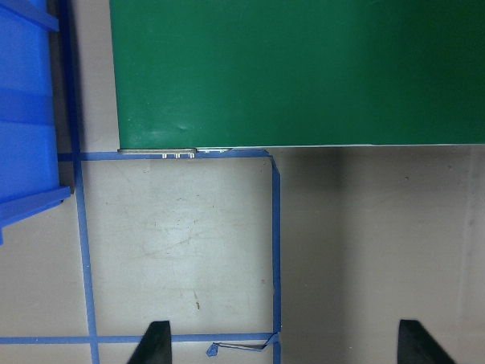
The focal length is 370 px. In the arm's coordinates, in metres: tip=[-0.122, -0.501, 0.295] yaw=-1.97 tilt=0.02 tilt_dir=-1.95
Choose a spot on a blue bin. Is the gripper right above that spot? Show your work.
Blue bin: pixel (30, 190)
Where the gripper would land: (266, 213)
Gap right in the image ~ -0.249 m
Gap up in the image ~ 0.042 m
Image right, in the arm's axes = (cos(yaw), sin(yaw)) = (cos(-1.97), sin(-1.97)) = (-0.389, -0.921)
Image up, in the arm's axes = (-sin(yaw), cos(yaw)) = (0.921, -0.389)
Move = gap right * image right + gap up * image up = -0.249 * (-0.389, -0.921) + 0.042 * (0.921, -0.389) = (0.136, 0.213) m
Target = tip + move = (-0.122, -0.501) + (0.136, 0.213) = (0.014, -0.288) m
Distance to move = sqrt(0.136**2 + 0.213**2) = 0.253 m
Lined up (within 0.02 m)? 0.253 >= 0.02, so no
